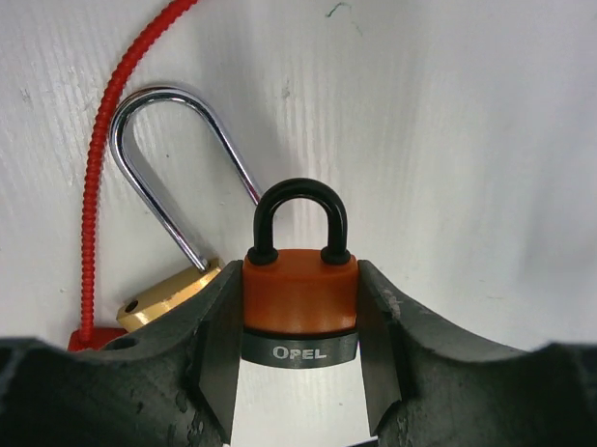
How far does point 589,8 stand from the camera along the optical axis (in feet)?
0.56

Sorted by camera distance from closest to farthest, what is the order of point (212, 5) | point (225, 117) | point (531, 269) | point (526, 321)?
point (212, 5) → point (225, 117) → point (531, 269) → point (526, 321)

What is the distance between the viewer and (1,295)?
6.91 inches

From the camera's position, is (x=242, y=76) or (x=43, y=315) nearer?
(x=242, y=76)

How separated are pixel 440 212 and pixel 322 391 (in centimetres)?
14.7

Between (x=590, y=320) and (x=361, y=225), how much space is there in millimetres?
233

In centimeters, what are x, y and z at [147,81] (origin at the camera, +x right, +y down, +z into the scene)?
(-5.9, -5.5, 14.7)

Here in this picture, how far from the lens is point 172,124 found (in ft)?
0.51

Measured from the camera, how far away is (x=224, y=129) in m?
0.16

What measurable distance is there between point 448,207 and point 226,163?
0.12 m

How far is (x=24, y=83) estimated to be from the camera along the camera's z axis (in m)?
0.14

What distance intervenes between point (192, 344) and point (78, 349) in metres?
0.14

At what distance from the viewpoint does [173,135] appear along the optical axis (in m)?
0.16

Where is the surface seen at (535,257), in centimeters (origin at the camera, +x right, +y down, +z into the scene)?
(15.7, 2.2, 24.4)

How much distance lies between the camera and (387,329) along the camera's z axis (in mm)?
87

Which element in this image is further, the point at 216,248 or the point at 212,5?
the point at 216,248

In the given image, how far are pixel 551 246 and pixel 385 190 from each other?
0.14 metres

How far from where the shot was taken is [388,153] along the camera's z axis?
0.18 meters

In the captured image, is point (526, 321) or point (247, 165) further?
point (526, 321)

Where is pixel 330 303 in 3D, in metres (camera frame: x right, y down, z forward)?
(0.011, 0.026, 0.125)

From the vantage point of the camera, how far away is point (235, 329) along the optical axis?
11.9 cm

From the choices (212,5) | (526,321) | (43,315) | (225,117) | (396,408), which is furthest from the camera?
(526,321)

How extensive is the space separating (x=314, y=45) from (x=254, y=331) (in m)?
0.12
